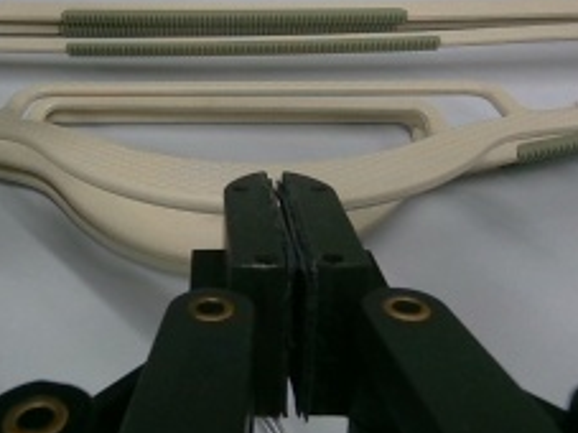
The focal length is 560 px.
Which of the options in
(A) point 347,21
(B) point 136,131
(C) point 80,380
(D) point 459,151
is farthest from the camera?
(A) point 347,21

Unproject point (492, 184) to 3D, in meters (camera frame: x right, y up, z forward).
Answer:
(0.072, 0.012, 0.208)

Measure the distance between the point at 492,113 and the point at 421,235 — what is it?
0.228ft

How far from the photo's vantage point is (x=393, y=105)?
0.705 feet

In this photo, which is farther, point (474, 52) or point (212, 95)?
point (474, 52)

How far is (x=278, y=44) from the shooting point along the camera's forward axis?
233mm

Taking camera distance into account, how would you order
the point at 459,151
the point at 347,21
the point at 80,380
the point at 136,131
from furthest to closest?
the point at 347,21 → the point at 136,131 → the point at 459,151 → the point at 80,380

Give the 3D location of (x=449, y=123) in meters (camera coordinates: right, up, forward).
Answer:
(0.062, 0.037, 0.223)

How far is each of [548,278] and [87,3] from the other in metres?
0.211

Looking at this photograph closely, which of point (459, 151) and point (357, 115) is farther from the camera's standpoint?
point (357, 115)

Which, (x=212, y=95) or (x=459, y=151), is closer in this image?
(x=459, y=151)

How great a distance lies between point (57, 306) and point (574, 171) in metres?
0.187

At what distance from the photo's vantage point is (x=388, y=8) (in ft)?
0.795

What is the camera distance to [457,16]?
0.245 meters

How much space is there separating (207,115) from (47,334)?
99 millimetres

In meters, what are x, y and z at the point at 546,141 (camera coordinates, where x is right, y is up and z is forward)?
(0.090, 0.027, 0.205)

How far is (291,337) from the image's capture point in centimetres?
7.8

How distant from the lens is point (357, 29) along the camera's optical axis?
24.2 centimetres

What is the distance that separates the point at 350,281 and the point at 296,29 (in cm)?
18.9

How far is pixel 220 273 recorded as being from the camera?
0.272ft

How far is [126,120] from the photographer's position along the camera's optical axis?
0.209m

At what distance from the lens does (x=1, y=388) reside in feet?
0.504

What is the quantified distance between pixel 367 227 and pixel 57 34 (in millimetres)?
158
